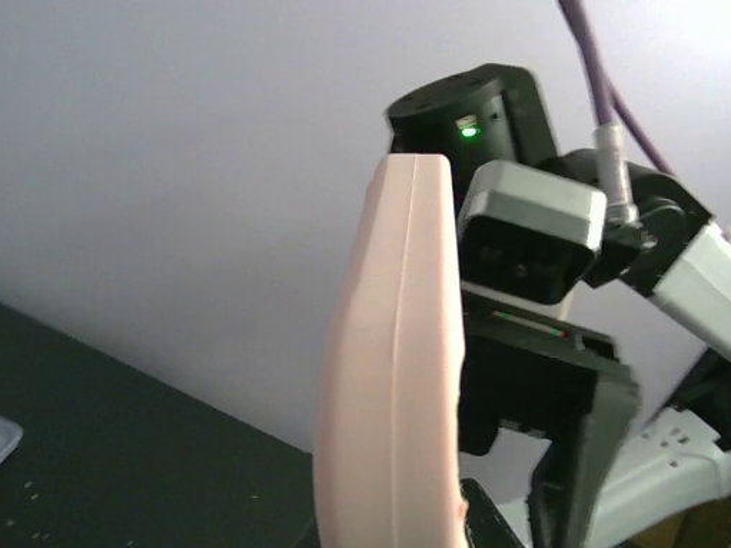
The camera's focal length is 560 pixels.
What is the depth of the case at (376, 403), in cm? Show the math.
Real size ≈ 1.5 cm
Edges: (319, 404), (458, 403)
Apparent size = √((458 - 319)² + (404 - 403)²) = 139 px
Depth = focal length × real size / apparent size = 560 × 1.5 / 139 = 6.0 cm
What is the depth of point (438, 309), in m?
0.065
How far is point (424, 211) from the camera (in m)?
0.081
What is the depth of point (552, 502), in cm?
20.5
